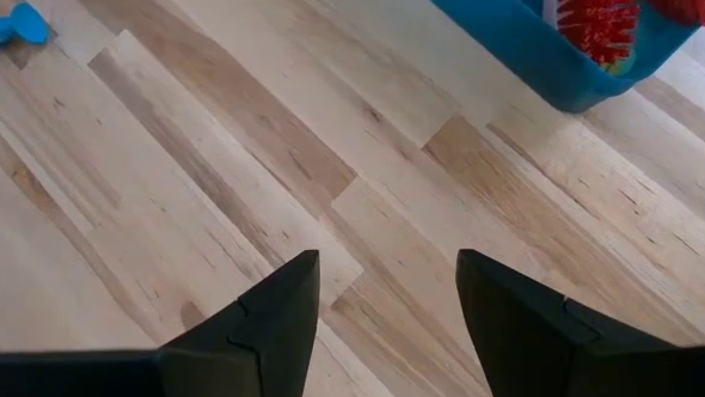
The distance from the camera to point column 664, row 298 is 24 centimetres.
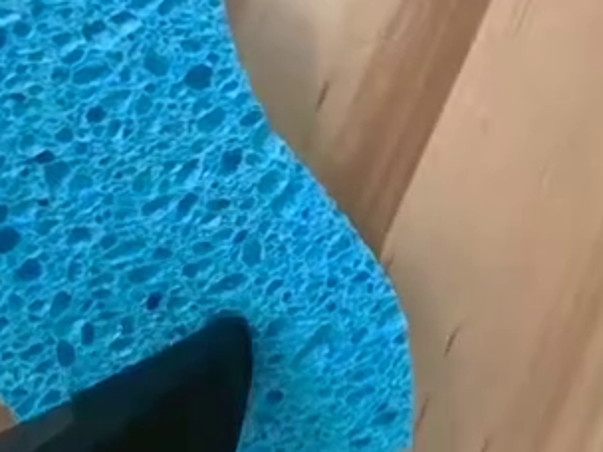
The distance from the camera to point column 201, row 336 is 10 centimetres.
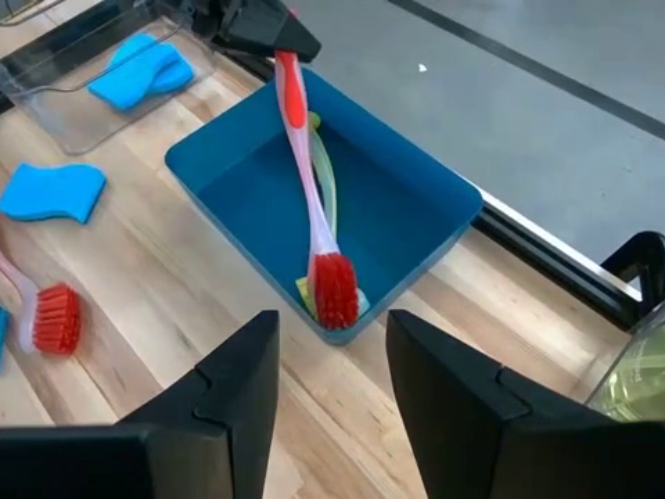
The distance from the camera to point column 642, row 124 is 166 centimetres.
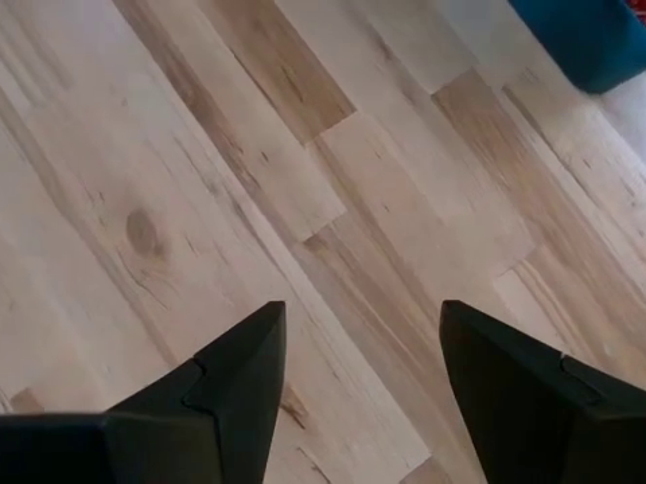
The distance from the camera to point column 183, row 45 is 28 centimetres.
